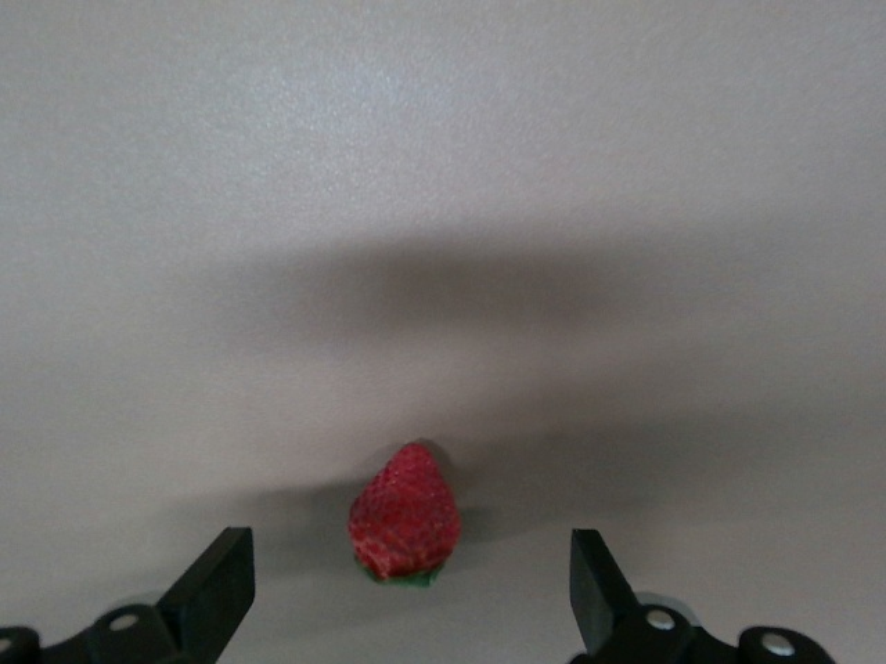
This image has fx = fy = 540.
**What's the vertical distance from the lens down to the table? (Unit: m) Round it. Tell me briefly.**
The lens's height over the table is 0.15 m.

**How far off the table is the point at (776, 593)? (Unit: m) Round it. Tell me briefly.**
Measured up from the table, the point at (776, 593) is at 0.00 m.

